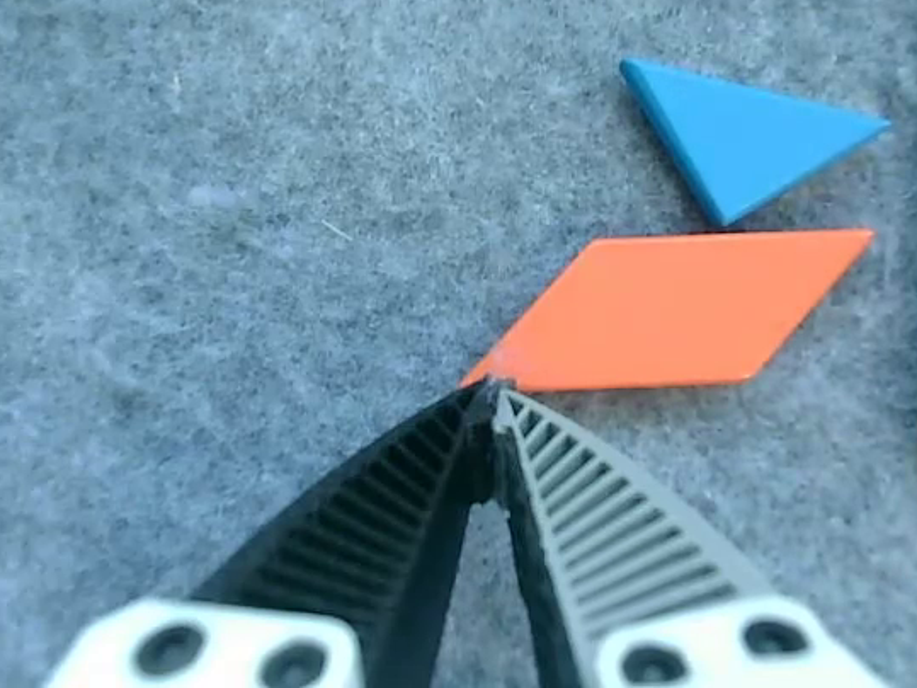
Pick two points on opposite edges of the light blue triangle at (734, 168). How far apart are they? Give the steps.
Physical size ~ 2.4 cm
Opposite edges: (721, 225), (755, 87)
Size in pixels = sqrt((755 - 721)**2 + (225 - 87)**2) = 142 px
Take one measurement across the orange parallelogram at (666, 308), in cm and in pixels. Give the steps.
Physical size ~ 2.5 cm
Opposite edges: (664, 235), (670, 385)
Size in pixels = sqrt((670 - 664)**2 + (385 - 235)**2) = 150 px
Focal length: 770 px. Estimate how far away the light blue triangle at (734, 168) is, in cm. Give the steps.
Depth = focal length * physical size / size in pixels = 770 * 2.4 / 142 = 13.0 cm
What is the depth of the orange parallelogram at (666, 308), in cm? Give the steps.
Depth = focal length * physical size / size in pixels = 770 * 2.5 / 150 = 12.8 cm
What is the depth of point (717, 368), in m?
0.126
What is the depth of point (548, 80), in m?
0.141
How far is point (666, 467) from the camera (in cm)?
13.4
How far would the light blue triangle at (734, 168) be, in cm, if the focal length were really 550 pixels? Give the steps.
Depth = focal length * physical size / size in pixels = 550 * 2.4 / 142 = 9.3 cm
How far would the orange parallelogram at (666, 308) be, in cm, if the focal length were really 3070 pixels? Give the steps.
Depth = focal length * physical size / size in pixels = 3070 * 2.5 / 150 = 51.2 cm
